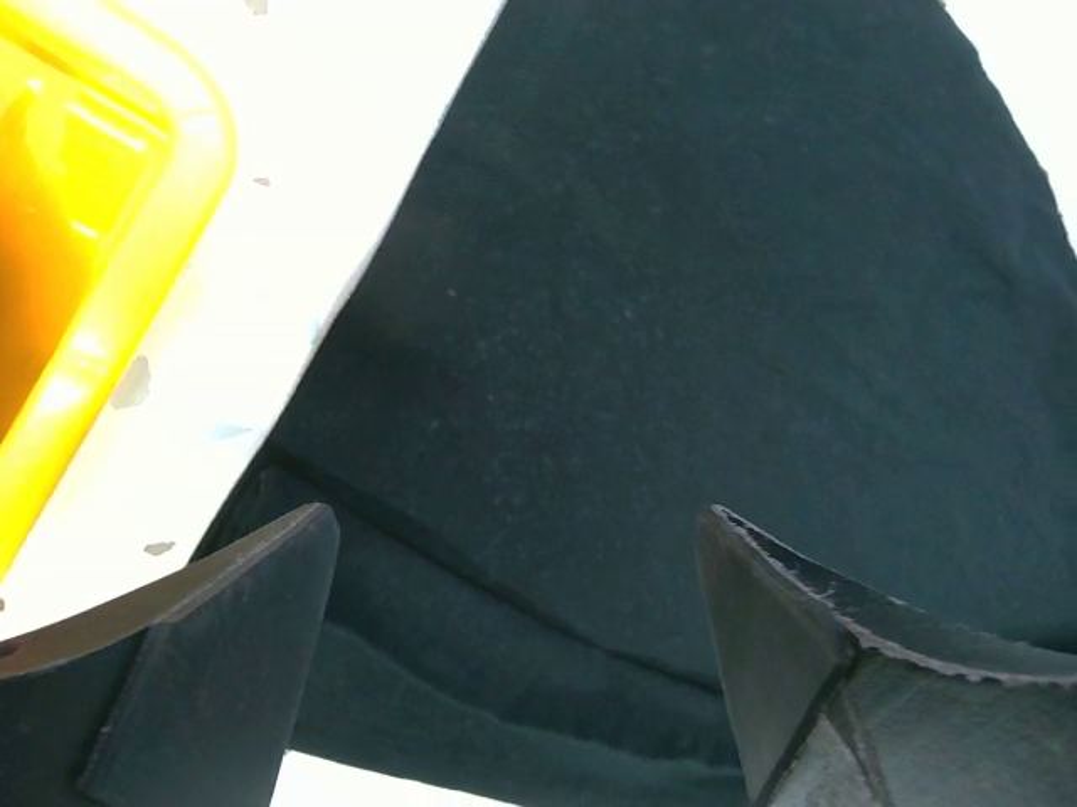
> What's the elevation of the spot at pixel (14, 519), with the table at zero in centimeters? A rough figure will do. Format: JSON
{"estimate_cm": 6}
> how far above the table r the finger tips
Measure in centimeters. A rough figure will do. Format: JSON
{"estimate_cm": 8}
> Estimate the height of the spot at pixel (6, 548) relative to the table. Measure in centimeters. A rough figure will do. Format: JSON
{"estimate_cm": 6}
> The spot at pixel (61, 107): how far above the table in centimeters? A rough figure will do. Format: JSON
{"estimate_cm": 0}
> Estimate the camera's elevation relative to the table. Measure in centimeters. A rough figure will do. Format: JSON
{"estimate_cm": 21}
